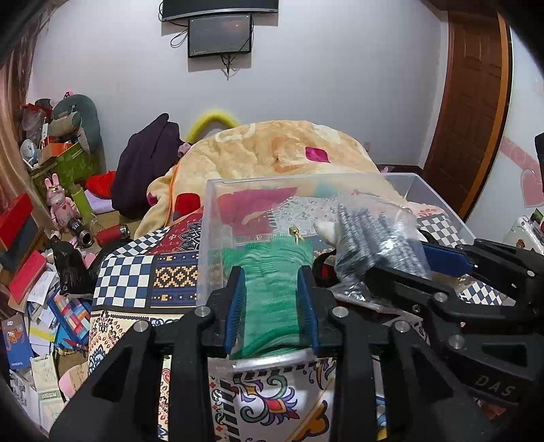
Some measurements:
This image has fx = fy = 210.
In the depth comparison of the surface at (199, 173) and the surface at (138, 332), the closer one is the surface at (138, 332).
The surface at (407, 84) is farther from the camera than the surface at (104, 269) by 43.6 inches.
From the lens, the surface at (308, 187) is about 8.3 inches away.
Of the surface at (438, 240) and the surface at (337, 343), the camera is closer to the surface at (337, 343).
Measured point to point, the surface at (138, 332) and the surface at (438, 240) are 11.2 inches apart.
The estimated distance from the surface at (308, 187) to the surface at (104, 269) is 10.5 inches.
